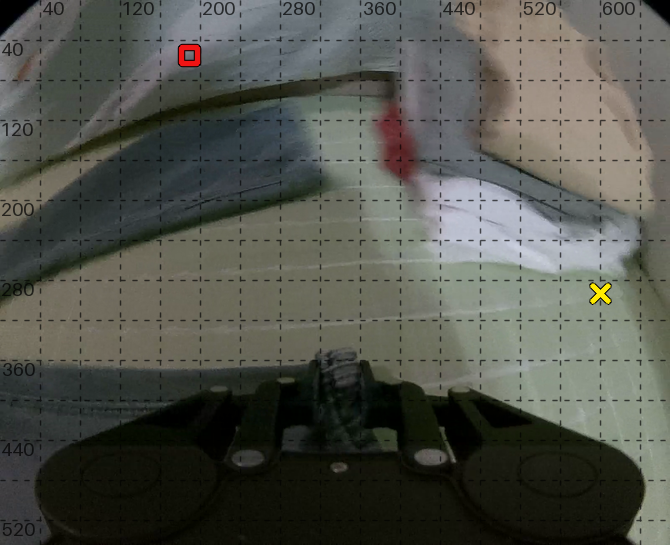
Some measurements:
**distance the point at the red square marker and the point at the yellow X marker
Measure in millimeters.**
528 millimeters.

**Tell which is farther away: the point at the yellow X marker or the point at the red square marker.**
The point at the red square marker.

